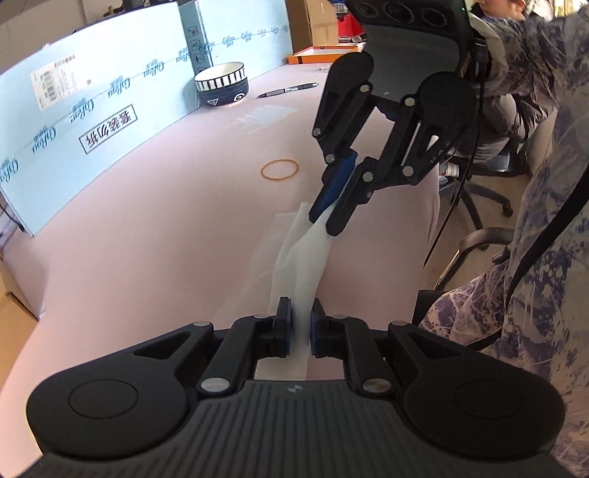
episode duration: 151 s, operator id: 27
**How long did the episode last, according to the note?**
The episode lasted 151 s.

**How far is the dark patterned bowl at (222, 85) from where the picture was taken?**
48.5 cm

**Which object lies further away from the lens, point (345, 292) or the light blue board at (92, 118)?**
The light blue board at (92, 118)

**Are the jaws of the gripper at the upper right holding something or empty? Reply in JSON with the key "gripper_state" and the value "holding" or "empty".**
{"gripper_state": "holding"}

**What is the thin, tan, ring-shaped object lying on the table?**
It is a rubber band.

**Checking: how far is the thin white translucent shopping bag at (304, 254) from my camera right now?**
17.9 cm

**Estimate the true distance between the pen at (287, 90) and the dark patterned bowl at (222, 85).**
14.3 cm

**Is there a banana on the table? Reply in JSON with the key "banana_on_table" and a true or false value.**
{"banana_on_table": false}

